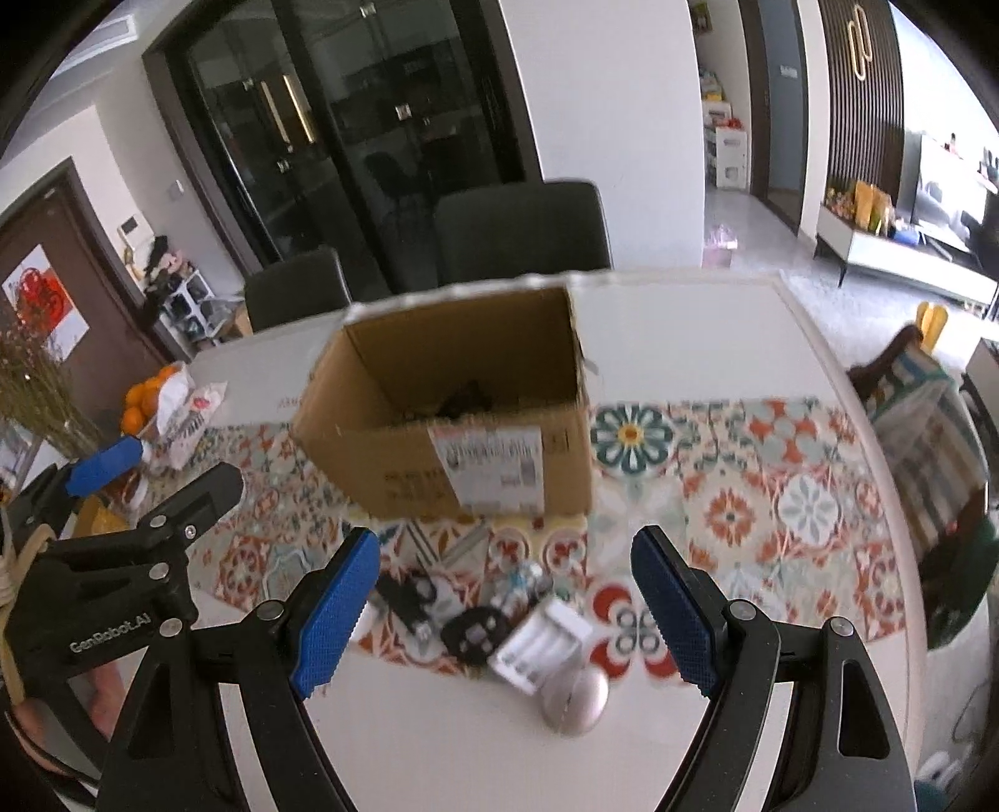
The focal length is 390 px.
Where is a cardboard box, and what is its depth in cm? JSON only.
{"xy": [522, 342], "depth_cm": 36.8}
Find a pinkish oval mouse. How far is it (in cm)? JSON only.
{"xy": [574, 694], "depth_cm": 22.9}
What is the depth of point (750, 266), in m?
1.751
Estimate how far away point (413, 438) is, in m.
0.260
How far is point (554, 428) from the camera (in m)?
0.241
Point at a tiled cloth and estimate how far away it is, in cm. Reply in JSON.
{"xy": [765, 491], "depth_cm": 31.3}
